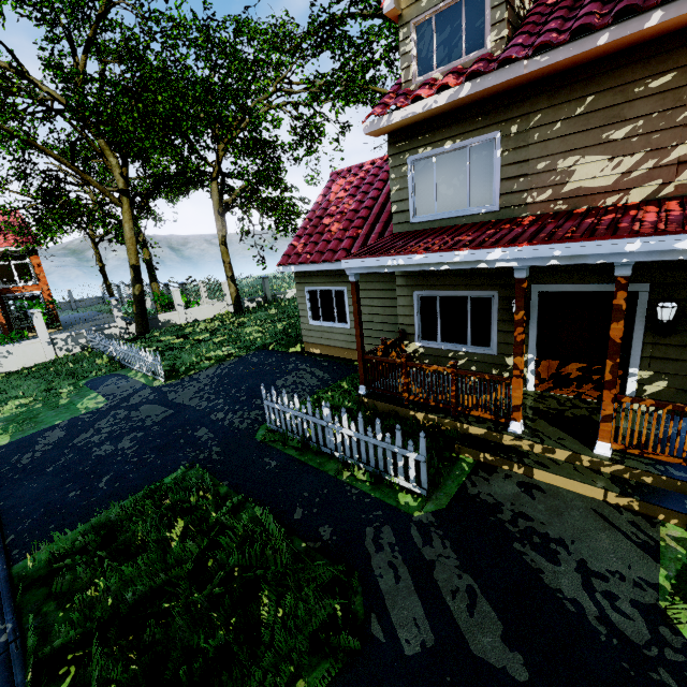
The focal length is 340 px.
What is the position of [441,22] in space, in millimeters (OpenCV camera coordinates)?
(1888, -6179, 6602)

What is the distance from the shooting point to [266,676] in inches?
129

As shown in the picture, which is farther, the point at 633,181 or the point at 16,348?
the point at 16,348

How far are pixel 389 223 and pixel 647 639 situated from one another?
9388 mm

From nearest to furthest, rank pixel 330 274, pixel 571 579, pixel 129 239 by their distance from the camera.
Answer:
1. pixel 571 579
2. pixel 330 274
3. pixel 129 239

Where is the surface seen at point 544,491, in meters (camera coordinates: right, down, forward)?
(2.95, 2.16, 5.03)

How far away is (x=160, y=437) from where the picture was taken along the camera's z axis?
26.2ft

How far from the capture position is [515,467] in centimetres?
544

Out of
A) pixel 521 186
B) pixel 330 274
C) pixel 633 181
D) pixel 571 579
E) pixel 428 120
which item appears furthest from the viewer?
pixel 330 274

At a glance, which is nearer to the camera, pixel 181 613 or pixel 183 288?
pixel 181 613

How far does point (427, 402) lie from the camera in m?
6.93

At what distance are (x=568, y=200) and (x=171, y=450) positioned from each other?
29.9 ft

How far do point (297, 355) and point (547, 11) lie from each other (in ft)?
34.8

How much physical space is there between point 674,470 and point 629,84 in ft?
18.4

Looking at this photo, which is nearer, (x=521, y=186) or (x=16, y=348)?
(x=521, y=186)

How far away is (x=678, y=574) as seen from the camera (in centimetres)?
369

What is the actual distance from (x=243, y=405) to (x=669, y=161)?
31.4ft

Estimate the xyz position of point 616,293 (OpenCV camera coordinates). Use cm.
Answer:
(355, -65, 446)

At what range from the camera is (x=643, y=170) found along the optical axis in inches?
209

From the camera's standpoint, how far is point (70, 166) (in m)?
15.7

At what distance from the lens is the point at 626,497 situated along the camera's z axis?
14.9 feet

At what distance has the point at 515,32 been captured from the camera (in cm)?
628

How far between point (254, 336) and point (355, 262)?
10.4 m
